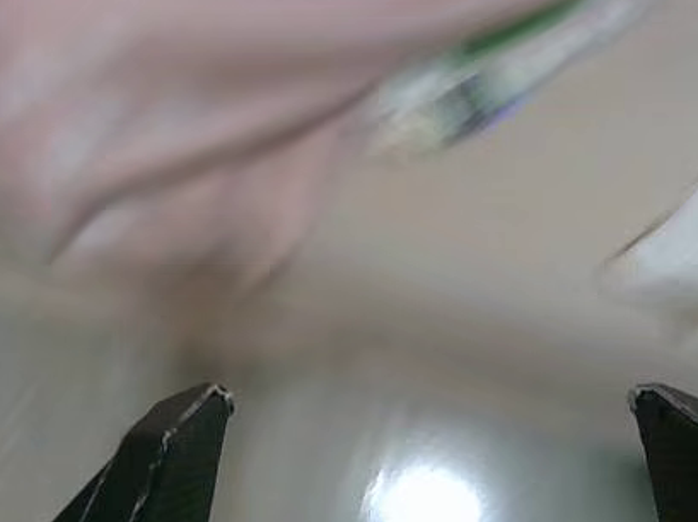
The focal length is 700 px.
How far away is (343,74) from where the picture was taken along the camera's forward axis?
308mm

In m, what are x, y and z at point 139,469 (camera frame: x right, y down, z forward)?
(-0.024, 0.024, 0.082)

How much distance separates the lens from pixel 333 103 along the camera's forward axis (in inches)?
12.38

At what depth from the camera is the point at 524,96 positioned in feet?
1.089

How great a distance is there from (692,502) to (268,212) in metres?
0.258

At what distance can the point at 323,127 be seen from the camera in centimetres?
31.5

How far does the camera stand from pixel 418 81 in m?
0.329

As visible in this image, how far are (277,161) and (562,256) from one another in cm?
14.1

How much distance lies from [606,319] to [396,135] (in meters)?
0.145

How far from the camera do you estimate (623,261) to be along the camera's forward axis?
0.324m

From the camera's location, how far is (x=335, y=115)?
317 millimetres

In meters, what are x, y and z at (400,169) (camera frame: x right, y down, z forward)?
(0.023, -0.041, 0.323)

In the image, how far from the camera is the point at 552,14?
340mm

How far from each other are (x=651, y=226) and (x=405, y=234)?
0.115 m

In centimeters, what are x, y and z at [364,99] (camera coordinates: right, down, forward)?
(0.7, -7.3, 32.3)

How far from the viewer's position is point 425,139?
32.5 centimetres

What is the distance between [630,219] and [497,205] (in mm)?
63
